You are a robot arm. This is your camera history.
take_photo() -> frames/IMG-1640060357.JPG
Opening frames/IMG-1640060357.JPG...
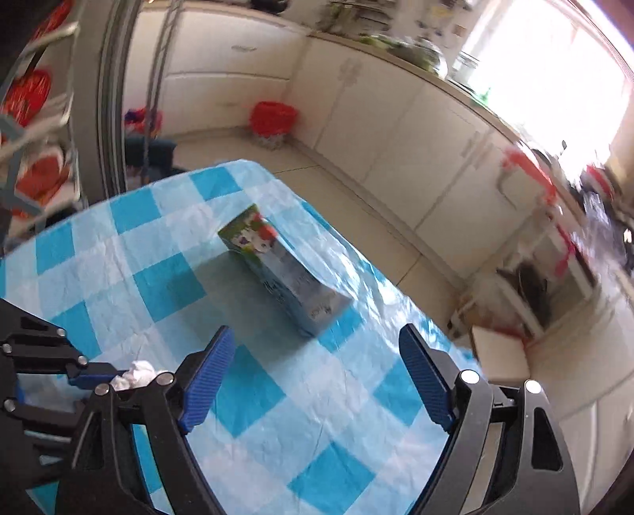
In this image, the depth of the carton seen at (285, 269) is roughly 7.5 in.
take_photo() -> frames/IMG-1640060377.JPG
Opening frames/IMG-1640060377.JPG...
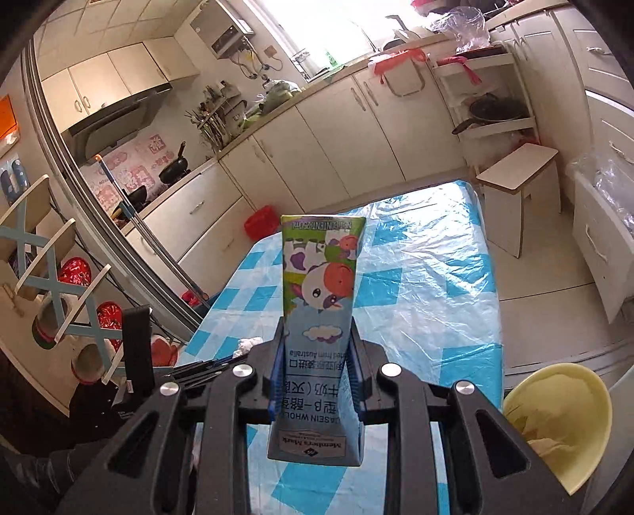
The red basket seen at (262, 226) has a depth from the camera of 62.7 in.
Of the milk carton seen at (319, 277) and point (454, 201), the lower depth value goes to the milk carton seen at (319, 277).
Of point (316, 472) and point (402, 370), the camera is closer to point (402, 370).
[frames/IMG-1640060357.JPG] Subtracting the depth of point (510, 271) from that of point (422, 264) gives 17.6 in.
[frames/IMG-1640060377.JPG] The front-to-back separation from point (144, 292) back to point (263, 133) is 25.1 in.
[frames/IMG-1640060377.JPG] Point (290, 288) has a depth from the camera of 4.0 in.
